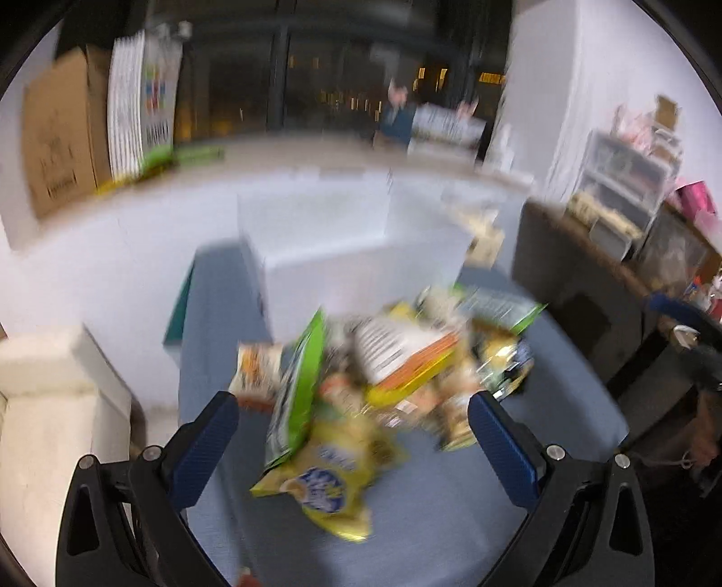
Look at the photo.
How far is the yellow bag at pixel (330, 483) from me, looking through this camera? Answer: Depth: 0.181 m.
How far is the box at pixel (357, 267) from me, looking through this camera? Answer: Depth: 0.295 m.
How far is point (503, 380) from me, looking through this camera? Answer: Depth: 0.278 m.
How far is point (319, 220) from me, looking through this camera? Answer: Depth: 0.457 m.
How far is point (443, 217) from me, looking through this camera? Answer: Depth: 0.403 m.
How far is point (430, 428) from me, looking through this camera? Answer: Depth: 0.261 m.
